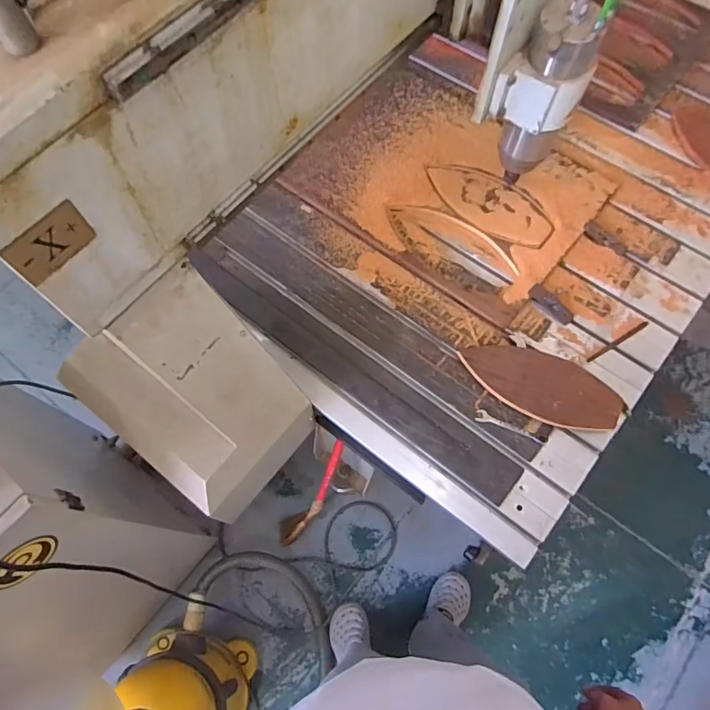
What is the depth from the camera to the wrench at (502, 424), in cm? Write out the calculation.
Opposite edges: (474, 417), (542, 441)
Real size parallel to the image plane ≈ 12.9 cm
Size in pixels = sqrt((542 - 474)^2 + (441 - 417)^2) = 72 px
Focal length ≈ 450 px
Depth = focal length * real size / size in pixels = 450 * 12.9 / 72 = 80.6 cm
